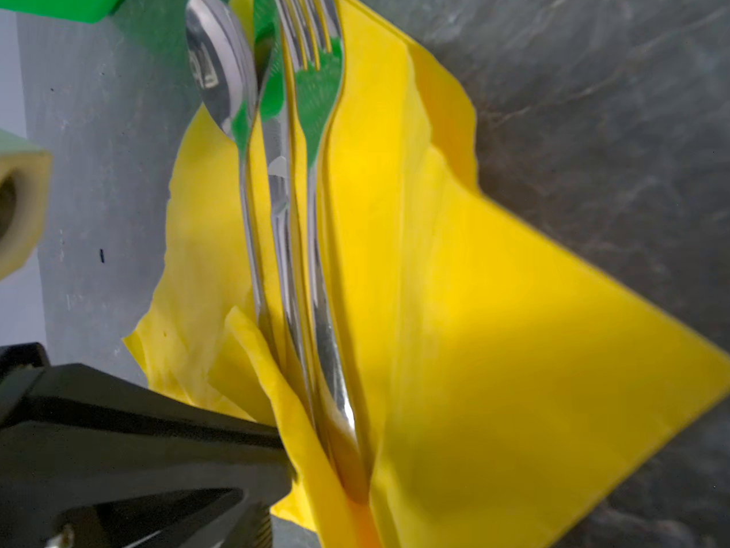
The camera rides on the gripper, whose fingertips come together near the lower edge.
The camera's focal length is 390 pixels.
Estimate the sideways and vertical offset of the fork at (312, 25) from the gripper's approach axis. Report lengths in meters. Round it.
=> Move the gripper 0.01 meters left and 0.11 meters up.
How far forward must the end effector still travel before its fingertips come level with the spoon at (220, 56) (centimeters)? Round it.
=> The spoon at (220, 56) is 10 centimeters ahead.
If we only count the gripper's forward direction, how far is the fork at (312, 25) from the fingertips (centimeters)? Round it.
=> I'd say 8 centimeters.
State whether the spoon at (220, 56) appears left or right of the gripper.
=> Easy: left.
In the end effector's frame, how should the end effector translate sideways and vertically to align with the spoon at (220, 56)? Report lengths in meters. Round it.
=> You'd move 0.05 meters left and 0.10 meters up.
